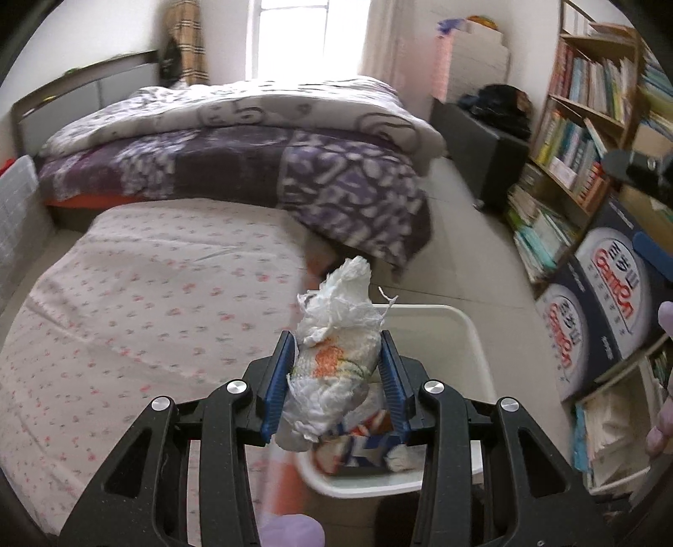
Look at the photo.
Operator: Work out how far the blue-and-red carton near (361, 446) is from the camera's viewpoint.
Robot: 32.6 cm.
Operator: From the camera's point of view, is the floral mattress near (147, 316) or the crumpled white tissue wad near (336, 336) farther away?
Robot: The floral mattress.
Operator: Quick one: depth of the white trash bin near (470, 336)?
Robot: 30.3 cm.
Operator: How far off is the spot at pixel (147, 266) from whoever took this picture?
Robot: 32.5 cm.
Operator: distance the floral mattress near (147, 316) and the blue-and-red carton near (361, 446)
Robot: 35.5 cm.
